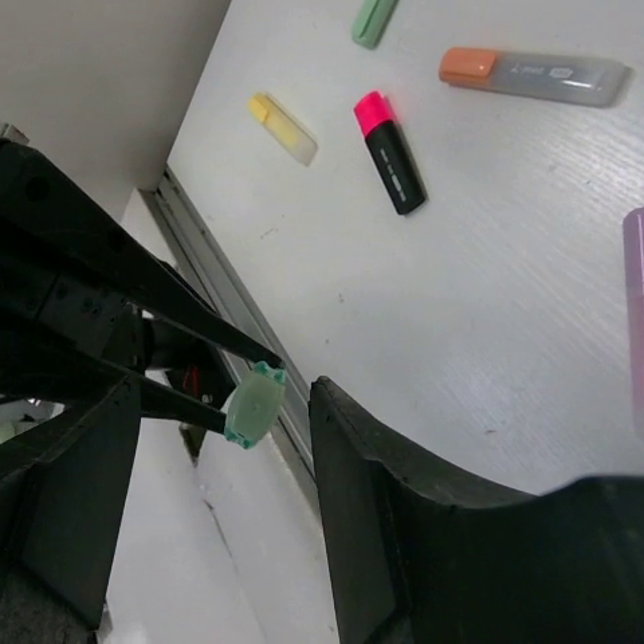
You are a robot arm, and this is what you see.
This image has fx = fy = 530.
[request] how much do we shift the wrist sideways to center the fingers on the yellow-capped highlighter
Tell me briefly.
[reply] 35 mm right.
[request] Please tell me the depth of the lilac marker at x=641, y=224 as seen from the camera. Answer in a sentence.
[reply] I'd say 264 mm.
[request] What's the horizontal offset of the lilac marker from the tool tip in this view? Tell me briefly.
[reply] For the lilac marker: 207 mm right.
[request] What's the approach distance from the fingertips to the yellow-capped highlighter? Tell me briefly.
[reply] Looks like 406 mm.
